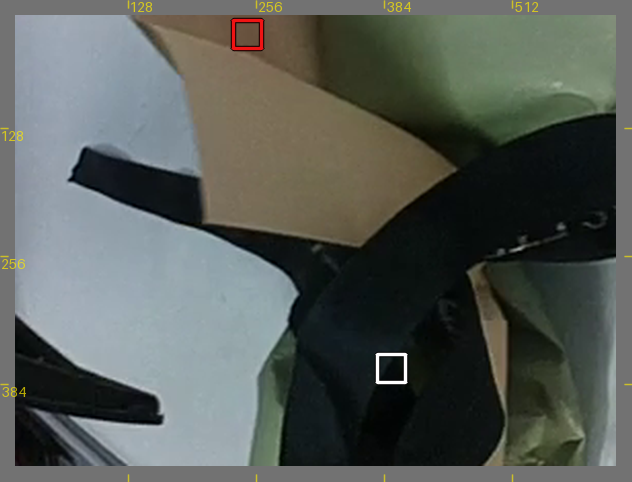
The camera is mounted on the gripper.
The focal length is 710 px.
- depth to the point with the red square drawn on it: 7.9 inches
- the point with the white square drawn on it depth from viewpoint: 5.3 inches
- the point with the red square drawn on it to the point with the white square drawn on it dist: 4.5 inches
